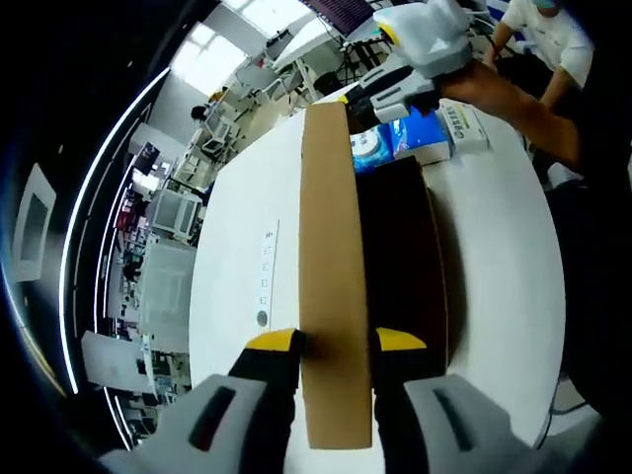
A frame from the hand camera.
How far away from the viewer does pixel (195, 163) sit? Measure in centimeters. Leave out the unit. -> 397.1
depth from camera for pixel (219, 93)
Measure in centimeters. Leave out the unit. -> 335.5
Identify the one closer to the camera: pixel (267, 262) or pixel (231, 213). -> pixel (267, 262)
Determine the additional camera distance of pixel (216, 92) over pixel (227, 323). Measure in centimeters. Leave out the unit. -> 280.6
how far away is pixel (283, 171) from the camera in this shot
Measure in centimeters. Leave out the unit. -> 59.3
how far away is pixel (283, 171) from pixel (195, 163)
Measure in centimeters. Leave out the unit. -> 485.6
